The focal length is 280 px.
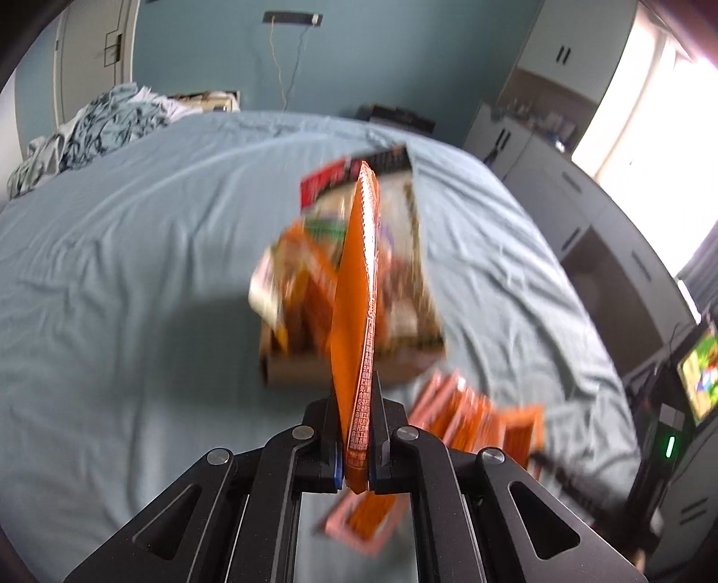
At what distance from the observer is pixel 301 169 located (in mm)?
532

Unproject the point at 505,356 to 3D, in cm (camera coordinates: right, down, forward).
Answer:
(23.0, 7.7, 37.9)

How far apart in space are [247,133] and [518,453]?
0.86 metres

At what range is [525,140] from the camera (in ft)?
3.73

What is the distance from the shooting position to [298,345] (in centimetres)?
22.7

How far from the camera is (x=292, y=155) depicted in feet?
1.84

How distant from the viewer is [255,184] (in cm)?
46.1

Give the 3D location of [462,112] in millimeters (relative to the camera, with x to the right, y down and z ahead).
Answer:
(741, -1351, 1477)

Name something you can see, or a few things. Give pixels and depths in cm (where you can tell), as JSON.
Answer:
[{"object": "orange snack packet", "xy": [356, 287], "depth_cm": 8.4}, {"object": "cardboard box", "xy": [314, 367], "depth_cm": 23.8}, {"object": "lit screen", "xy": [700, 371]}]

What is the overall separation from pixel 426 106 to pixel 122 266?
1.90 metres

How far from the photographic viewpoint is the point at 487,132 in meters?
1.42

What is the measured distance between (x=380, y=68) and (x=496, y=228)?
1.42 metres

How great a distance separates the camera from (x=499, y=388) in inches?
13.58

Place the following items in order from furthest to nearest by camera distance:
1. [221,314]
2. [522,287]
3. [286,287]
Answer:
[522,287]
[221,314]
[286,287]

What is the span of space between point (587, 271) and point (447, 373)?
1.26 m

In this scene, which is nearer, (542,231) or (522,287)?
(522,287)

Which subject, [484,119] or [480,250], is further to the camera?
[484,119]

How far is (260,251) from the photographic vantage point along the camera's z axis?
0.37 m
